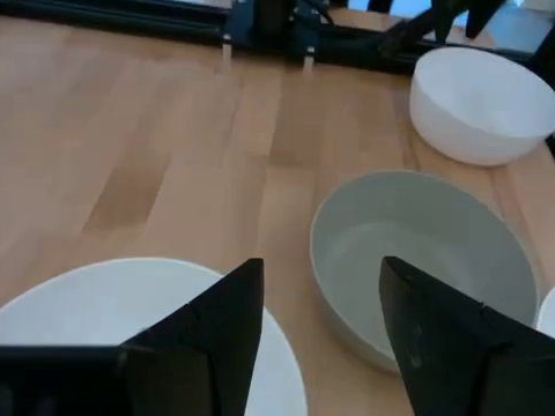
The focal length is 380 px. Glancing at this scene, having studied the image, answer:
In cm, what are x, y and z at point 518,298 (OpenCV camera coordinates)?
(16.8, 6.3, 25.3)

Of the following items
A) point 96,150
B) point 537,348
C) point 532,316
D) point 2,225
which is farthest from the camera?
point 96,150

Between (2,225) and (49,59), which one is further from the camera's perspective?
(49,59)

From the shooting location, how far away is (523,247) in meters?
0.267

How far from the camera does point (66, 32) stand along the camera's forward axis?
0.473 metres

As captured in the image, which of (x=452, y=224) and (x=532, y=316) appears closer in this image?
(x=532, y=316)

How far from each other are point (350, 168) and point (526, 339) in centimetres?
32.7

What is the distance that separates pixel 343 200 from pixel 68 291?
0.196m

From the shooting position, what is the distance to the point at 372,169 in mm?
381

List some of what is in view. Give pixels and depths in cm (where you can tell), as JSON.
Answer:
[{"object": "light grey bowl", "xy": [423, 260]}, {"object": "white bowl", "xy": [101, 318], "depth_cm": 21.7}]

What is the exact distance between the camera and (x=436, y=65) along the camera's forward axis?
0.426m

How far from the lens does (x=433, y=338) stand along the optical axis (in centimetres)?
7.4

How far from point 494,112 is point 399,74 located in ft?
0.421

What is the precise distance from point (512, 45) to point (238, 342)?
24.74 inches

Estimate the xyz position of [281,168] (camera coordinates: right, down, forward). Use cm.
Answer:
(0.4, -3.9, 36.9)

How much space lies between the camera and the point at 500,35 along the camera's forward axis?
55.5 centimetres

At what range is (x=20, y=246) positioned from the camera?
0.291 metres

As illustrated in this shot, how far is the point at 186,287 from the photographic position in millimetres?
222
